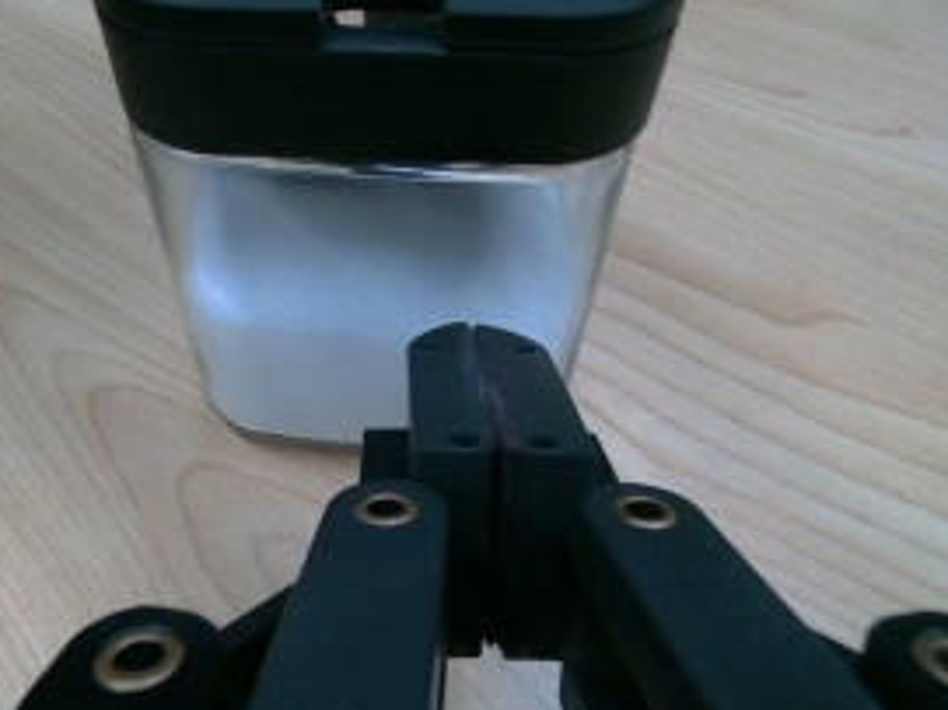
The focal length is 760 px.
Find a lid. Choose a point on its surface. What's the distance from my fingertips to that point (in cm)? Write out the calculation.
Where the fingertips would meet: at (468, 407), depth ≈ 11.2 cm
Lid: at (309, 50), depth ≈ 8.5 cm
Ahead = object depth - fingertip depth = 8.5 - 11.2 = -2.7 cm
Right of the fingertips ≈ -2.0 cm
Down from the fingertips ≈ -4.2 cm
Straight-line distance = √(ahead² + right² + down²) = √((-2.7)² + (-2.0)² + (-4.2)²) = 5.4 cm
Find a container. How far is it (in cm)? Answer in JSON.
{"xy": [386, 96], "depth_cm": 8.9}
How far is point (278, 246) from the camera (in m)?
0.113
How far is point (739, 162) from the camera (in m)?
0.217
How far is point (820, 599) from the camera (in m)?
0.128
